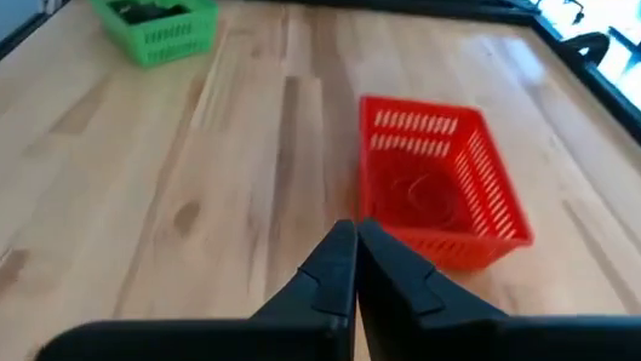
1. Could you estimate how far pixel (428, 0) is from the camera?
65.8 cm
2. Quick one: depth of pixel (245, 166)?
35.5 cm
3. Pixel (378, 221) — depth?
31.6 cm
